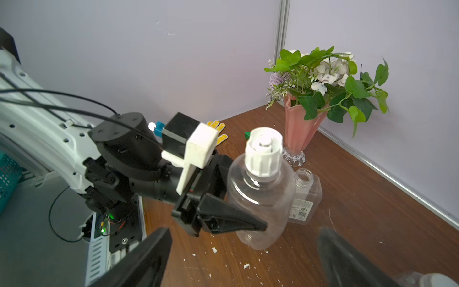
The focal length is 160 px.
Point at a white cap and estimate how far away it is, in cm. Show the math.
Pixel: (263, 147)
Opposite edges: (245, 152), (281, 152)
Size in pixels = 281 - 245 = 36 px
Real size: about 2.9 cm
Depth = focal length * real size / size in pixels = 160 * 2.9 / 36 = 12.9 cm
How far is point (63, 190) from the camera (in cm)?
52.3
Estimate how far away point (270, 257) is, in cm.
38.4
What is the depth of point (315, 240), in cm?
40.7
